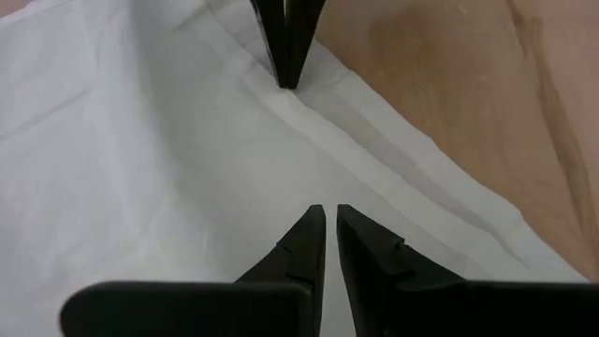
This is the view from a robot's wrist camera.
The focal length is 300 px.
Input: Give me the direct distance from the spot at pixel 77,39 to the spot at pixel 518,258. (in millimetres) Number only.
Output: 309
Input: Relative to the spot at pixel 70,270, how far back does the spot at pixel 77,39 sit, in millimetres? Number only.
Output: 75
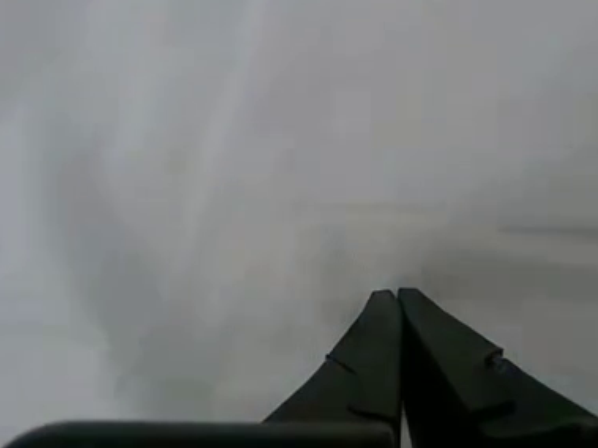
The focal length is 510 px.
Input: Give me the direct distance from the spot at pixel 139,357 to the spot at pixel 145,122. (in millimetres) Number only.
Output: 66
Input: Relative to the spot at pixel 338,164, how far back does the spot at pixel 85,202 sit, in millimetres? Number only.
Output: 24
